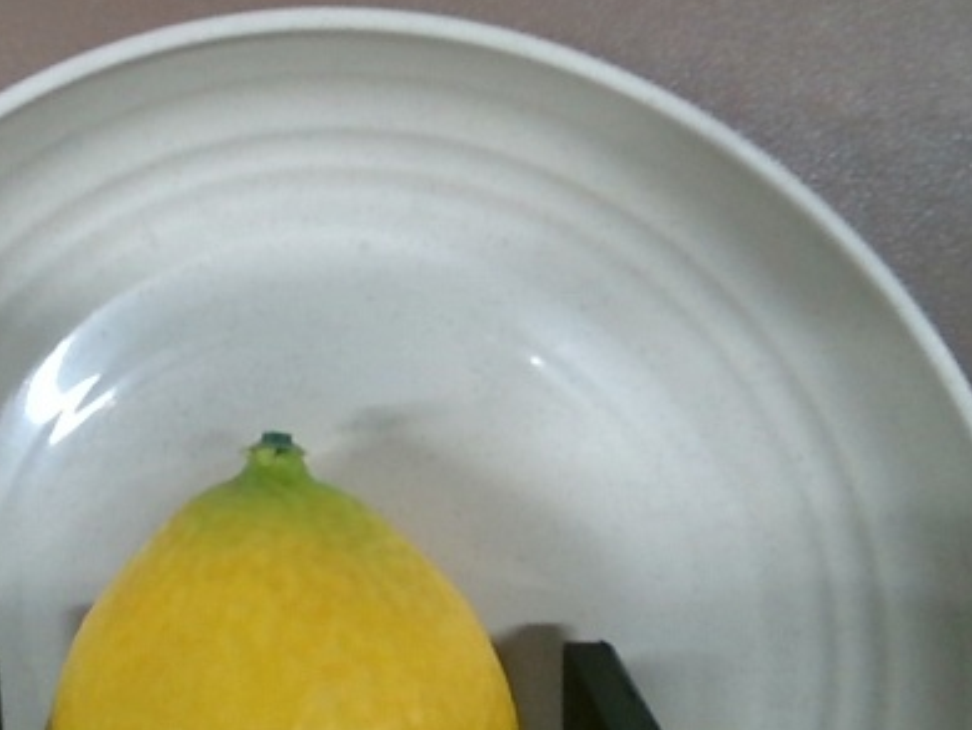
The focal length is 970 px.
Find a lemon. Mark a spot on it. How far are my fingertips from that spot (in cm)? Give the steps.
Where the fingertips would meet: at (284, 658), depth ≈ 16.4 cm
Lemon: at (282, 726), depth ≈ 10.7 cm
Forward = object depth - fingertip depth = 10.7 - 16.4 = -5.7 cm
Right of the fingertips ≈ 0.4 cm
Down from the fingertips ≈ -1.3 cm
Distance = sqrt(forward^2 + right^2 + down^2) = sqrt((-5.7)^2 + 0.4^2 + (-1.3)^2) = 5.9 cm
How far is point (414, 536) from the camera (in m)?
0.151
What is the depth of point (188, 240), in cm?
14.9
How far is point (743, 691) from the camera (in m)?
0.145
